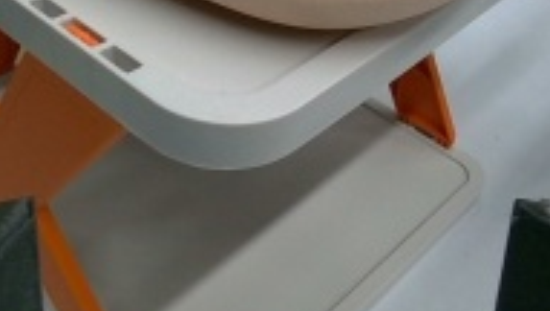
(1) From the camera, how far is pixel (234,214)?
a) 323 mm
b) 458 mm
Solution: a) 323 mm
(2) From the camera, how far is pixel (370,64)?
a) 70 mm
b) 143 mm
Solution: b) 143 mm
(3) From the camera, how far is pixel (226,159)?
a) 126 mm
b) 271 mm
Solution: a) 126 mm
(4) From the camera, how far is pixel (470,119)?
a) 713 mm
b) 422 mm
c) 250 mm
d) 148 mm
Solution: b) 422 mm
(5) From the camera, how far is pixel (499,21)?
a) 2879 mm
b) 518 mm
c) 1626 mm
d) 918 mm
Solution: b) 518 mm
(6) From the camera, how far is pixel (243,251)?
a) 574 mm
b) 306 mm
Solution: b) 306 mm
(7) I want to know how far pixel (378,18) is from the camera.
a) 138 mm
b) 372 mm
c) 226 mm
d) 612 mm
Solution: a) 138 mm
